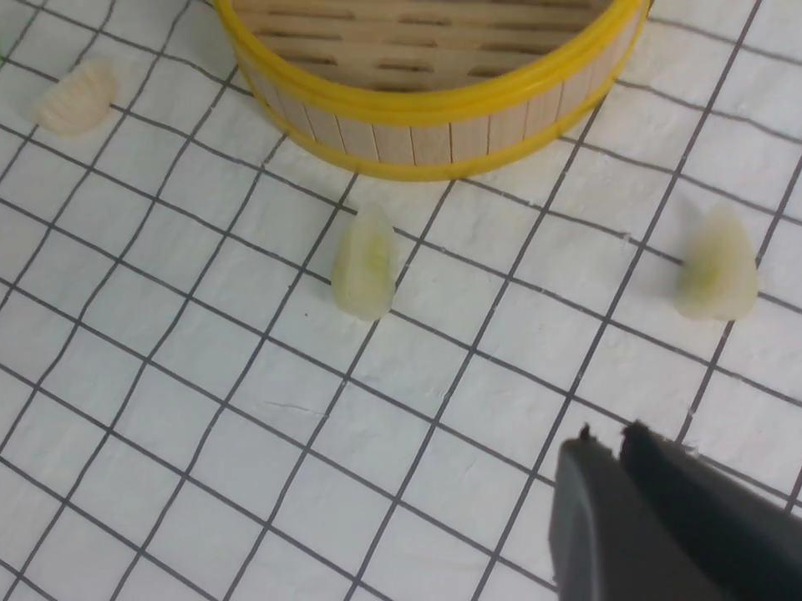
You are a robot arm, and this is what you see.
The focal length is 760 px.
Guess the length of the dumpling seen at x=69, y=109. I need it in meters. 0.051
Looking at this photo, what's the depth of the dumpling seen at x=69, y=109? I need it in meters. 0.437
